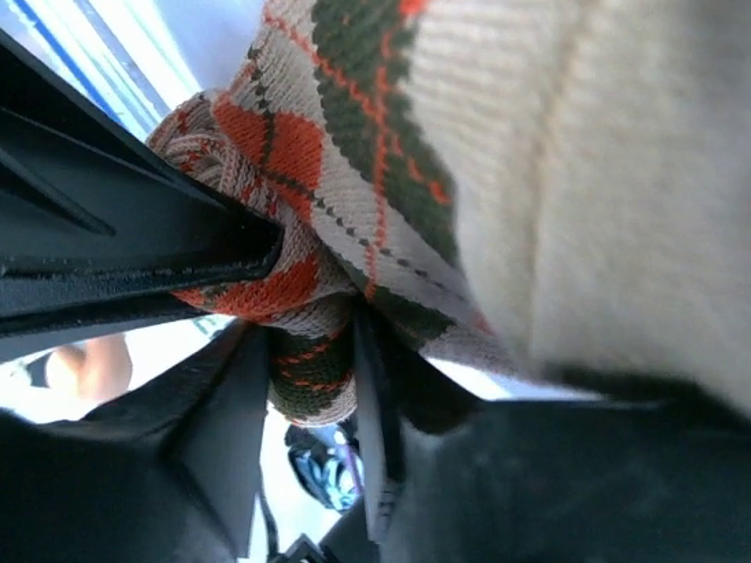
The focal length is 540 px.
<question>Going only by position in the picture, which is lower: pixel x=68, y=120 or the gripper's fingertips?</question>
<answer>the gripper's fingertips</answer>
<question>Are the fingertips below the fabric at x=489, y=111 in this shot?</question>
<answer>yes</answer>
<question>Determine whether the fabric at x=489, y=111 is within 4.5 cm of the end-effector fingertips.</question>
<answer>no</answer>
